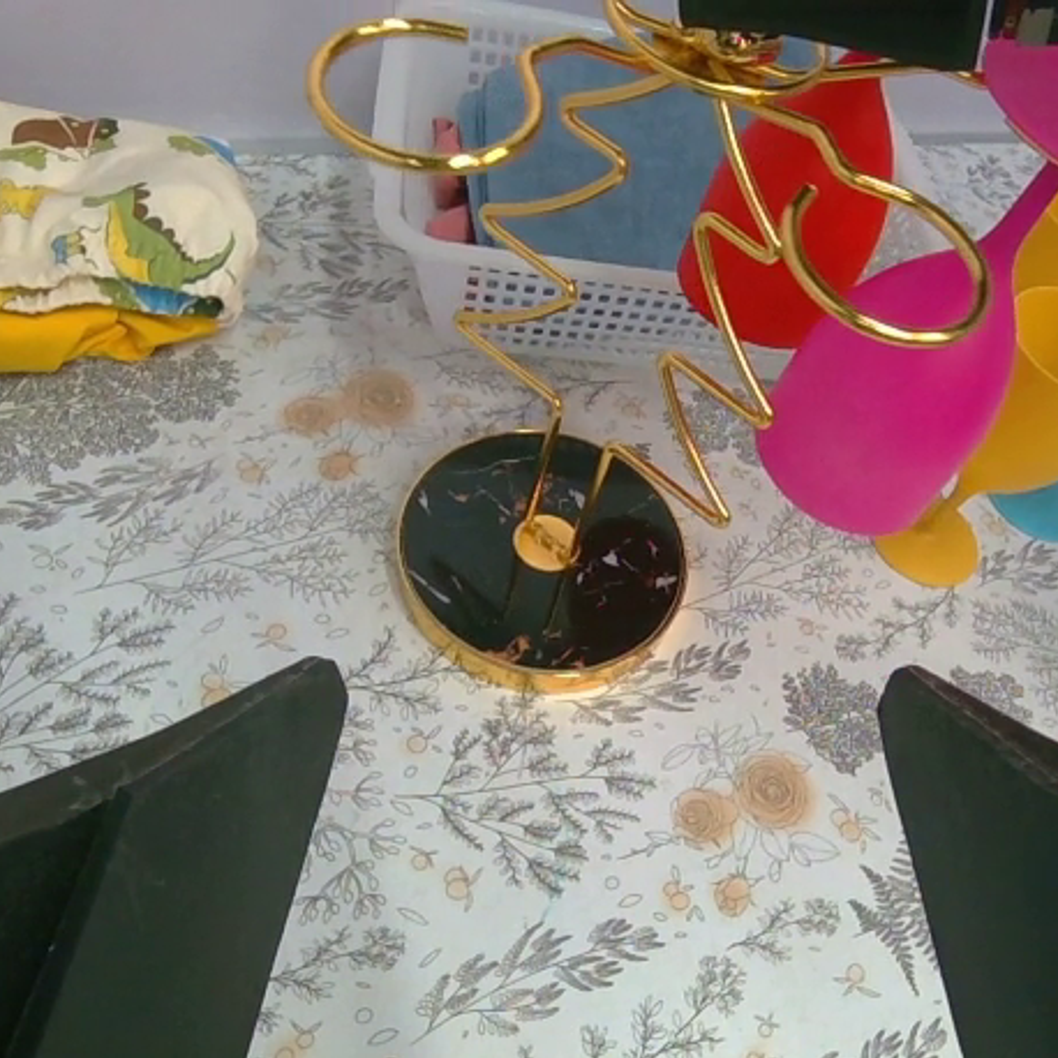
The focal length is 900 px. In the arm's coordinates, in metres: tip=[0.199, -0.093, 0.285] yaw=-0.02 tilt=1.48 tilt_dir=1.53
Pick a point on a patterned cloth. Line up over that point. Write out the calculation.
Patterned cloth: pixel (629, 895)
Spot straight below the gripper: (468, 976)
Offset right in the image ~ 0.069 m
Offset up in the image ~ 0.036 m
Image right, in the arm's axes = (cos(yaw), sin(yaw)) = (cos(-0.02), sin(-0.02)) = (1.000, -0.020)
Image up, in the arm's axes = (-sin(yaw), cos(yaw)) = (0.020, 1.000)
Move = offset right * image right + offset up * image up = 0.069 * (1.000, -0.020) + 0.036 * (0.020, 1.000) = (0.070, 0.035) m
Target = tip + move = (0.199, -0.093) + (0.070, 0.035) = (0.269, -0.058) m
Distance to move = sqrt(0.070**2 + 0.035**2) = 0.078 m
Lined up before the move (within 0.02 m)? 0.078 >= 0.02, so no
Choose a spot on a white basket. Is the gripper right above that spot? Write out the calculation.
White basket: pixel (629, 317)
Spot straight below the gripper: (468, 976)
Offset right in the image ~ 0.054 m
Offset up in the image ~ 0.344 m
Image right, in the arm's axes = (cos(yaw), sin(yaw)) = (cos(-0.02), sin(-0.02)) = (1.000, -0.020)
Image up, in the arm's axes = (-sin(yaw), cos(yaw)) = (0.020, 1.000)
Move = offset right * image right + offset up * image up = 0.054 * (1.000, -0.020) + 0.344 * (0.020, 1.000) = (0.061, 0.343) m
Target = tip + move = (0.199, -0.093) + (0.061, 0.343) = (0.260, 0.250) m
Distance to move = sqrt(0.061**2 + 0.343**2) = 0.348 m
Lined up (within 0.02 m)? 0.348 >= 0.02, so no
